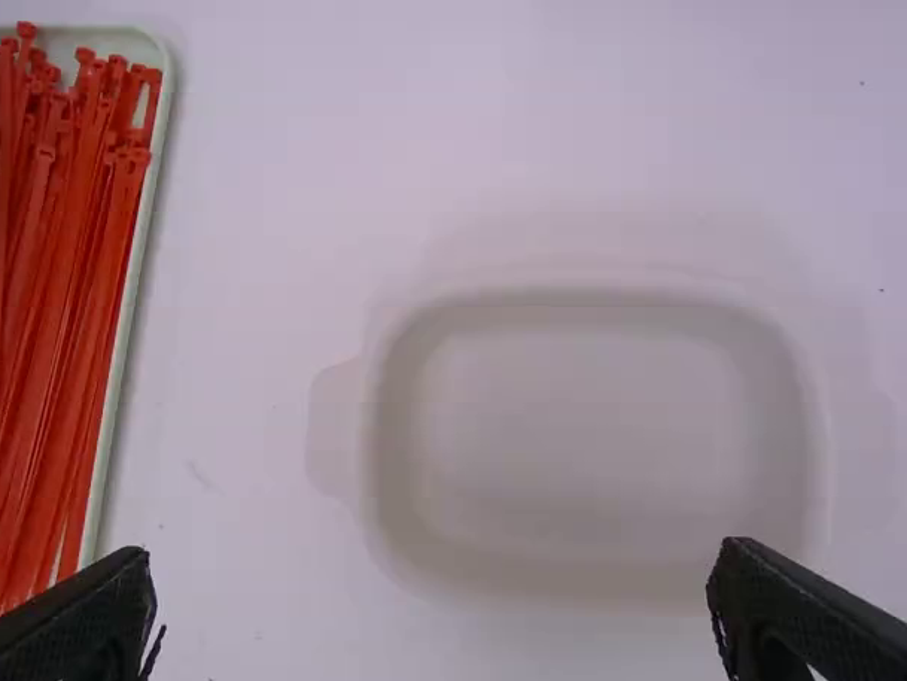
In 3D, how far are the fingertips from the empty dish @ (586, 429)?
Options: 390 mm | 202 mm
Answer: 202 mm
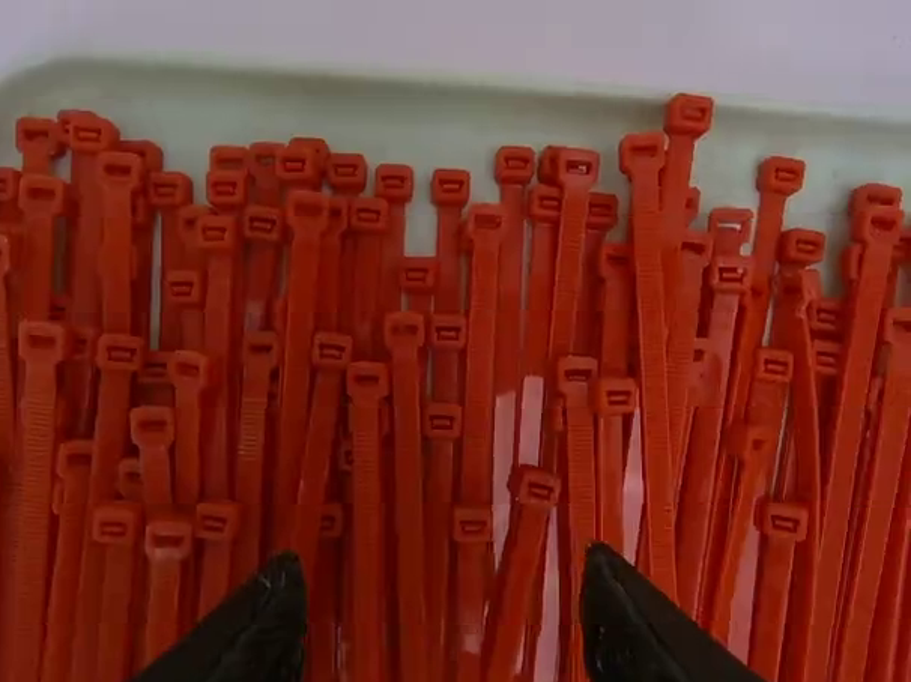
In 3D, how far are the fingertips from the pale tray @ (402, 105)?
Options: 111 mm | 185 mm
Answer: 111 mm
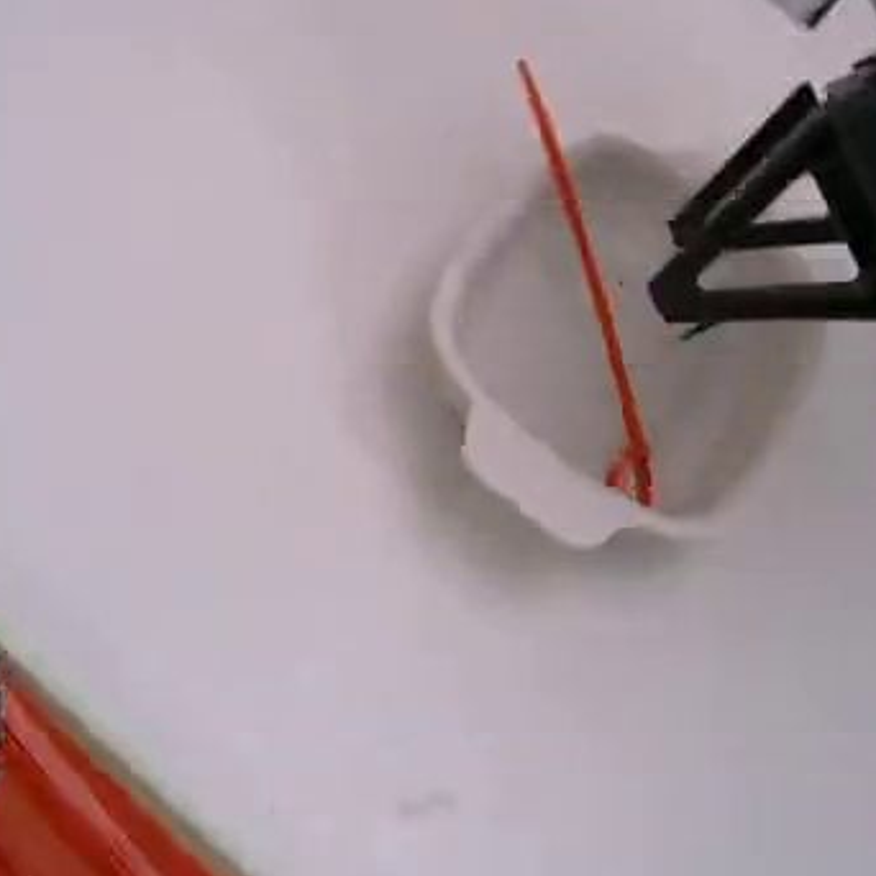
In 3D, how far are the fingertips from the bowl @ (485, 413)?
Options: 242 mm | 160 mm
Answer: 242 mm
